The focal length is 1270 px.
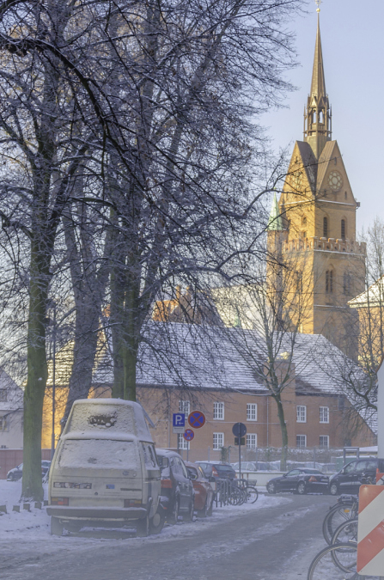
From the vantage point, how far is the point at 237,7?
20.1 meters

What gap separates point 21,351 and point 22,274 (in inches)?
687

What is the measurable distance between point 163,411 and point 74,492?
17.3 metres

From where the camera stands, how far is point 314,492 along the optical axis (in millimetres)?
58011

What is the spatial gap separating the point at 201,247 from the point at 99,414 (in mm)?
7180

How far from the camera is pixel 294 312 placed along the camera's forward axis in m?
74.6

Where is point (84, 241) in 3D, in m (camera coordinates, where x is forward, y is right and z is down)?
(20.72, -1.74, -0.80)

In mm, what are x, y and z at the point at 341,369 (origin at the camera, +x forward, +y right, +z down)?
(76404, 8957, 4731)

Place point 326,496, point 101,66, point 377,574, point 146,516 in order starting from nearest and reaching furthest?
point 377,574
point 101,66
point 146,516
point 326,496

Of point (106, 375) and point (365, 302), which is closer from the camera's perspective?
point (106, 375)

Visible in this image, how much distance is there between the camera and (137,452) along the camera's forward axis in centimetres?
2351

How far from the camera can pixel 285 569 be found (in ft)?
56.8

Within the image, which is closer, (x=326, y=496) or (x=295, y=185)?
(x=295, y=185)

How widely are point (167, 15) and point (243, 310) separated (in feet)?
61.3

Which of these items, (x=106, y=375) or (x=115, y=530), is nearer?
(x=115, y=530)

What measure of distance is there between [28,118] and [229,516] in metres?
22.0

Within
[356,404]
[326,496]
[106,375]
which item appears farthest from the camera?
[356,404]

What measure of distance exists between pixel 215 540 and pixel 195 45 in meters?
11.5

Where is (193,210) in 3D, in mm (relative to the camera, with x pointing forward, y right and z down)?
(14255, 19, -895)

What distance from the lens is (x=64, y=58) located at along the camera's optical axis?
1072 cm

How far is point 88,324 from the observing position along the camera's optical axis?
28877mm

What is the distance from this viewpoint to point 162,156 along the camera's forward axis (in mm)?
12755

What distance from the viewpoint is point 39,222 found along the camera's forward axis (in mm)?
15149
